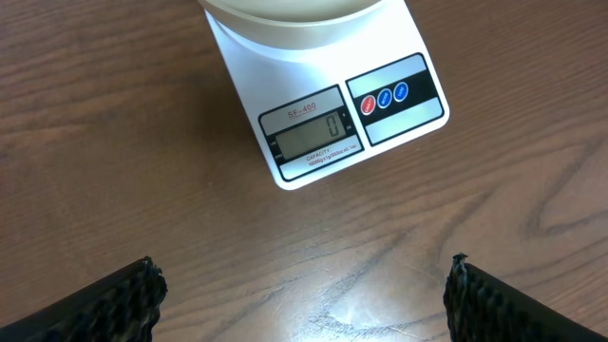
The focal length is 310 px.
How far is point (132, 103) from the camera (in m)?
0.247
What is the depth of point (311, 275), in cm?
24.2
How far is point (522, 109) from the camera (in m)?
0.265
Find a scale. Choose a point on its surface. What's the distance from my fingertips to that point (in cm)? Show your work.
Where the fingertips would meet: at (302, 280), depth ≈ 9.5 cm
Scale: at (343, 99), depth ≈ 23.7 cm
Ahead = object depth - fingertip depth = 23.7 - 9.5 = 14.2 cm
Right of the fingertips ≈ 3.0 cm
Down from the fingertips ≈ -8.9 cm
Straight-line distance = sqrt(ahead^2 + right^2 + down^2) = sqrt(14.2^2 + 3.0^2 + (-8.9)^2) = 17.0 cm
